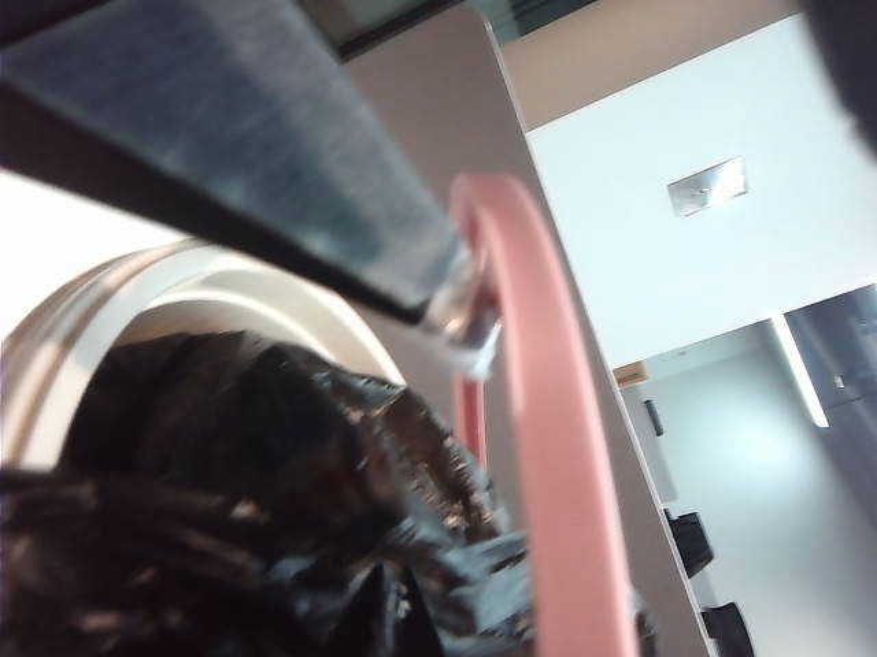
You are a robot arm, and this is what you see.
1. How far does the black garbage bag located at (224, 455) sit to either side of the jaws? Report lengths in cm.
Roughly 4.3 cm left.
2. Checking: how far is the black garbage bag located at (224, 455) from my camera right now? Report lengths in cm.
I'd estimate 14.5 cm.
